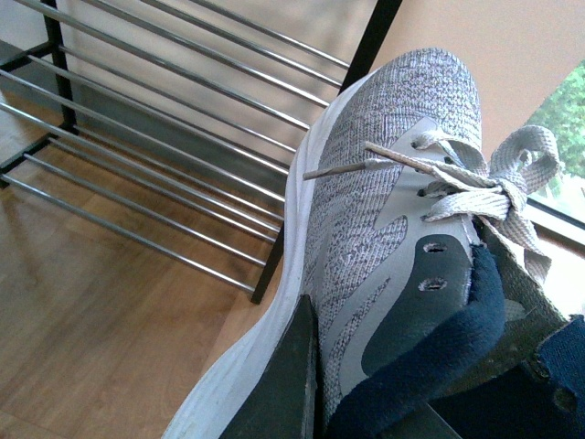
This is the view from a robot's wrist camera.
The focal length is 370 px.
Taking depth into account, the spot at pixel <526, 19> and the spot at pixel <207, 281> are 57.9 centimetres apart.
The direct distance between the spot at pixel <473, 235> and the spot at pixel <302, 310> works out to 4.4 centimetres.
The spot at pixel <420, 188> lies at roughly 9.8 centimetres from the camera.
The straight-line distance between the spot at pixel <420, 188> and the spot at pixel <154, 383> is 54.0 centimetres.
